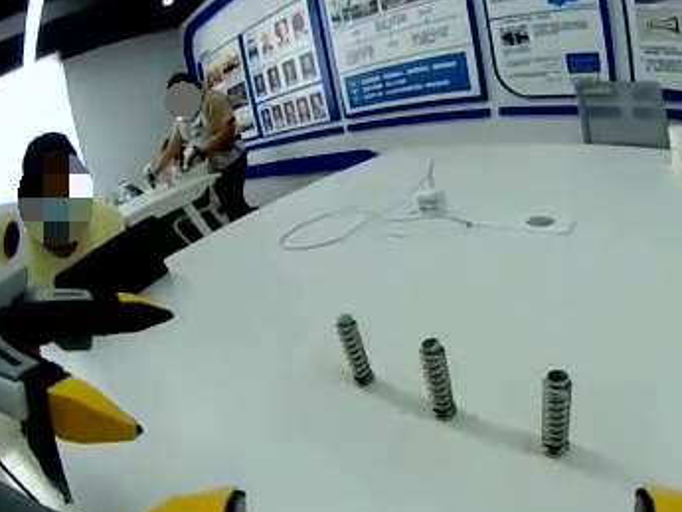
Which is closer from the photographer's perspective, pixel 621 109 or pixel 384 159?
pixel 384 159

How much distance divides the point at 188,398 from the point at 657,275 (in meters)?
0.467

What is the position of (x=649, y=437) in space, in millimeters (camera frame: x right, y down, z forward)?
(174, 105, 174)

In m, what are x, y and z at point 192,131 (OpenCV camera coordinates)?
(-0.991, -0.806, 2.511)

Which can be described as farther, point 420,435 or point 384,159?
point 384,159

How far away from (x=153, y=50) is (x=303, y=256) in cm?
486.9

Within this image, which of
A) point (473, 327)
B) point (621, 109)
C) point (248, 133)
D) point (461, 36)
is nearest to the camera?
point (473, 327)

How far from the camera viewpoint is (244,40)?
354.7cm

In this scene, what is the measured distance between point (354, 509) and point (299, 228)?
1.938 ft

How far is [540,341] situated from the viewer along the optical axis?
292 mm

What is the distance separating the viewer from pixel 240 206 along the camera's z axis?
2.716m

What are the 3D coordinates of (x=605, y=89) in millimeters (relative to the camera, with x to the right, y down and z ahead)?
(1131, -797, 1491)

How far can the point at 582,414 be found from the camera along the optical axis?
0.695 ft

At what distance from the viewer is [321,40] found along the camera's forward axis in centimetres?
291.8

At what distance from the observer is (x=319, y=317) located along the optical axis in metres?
0.428

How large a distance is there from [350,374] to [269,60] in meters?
3.666

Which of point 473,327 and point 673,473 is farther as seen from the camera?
point 473,327

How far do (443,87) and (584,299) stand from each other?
7.801ft

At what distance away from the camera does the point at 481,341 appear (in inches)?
12.40

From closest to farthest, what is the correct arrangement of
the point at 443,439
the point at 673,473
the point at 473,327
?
1. the point at 673,473
2. the point at 443,439
3. the point at 473,327

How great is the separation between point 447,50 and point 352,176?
167.9 cm

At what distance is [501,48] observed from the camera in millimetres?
2009

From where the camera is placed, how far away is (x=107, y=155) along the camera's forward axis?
4046 mm
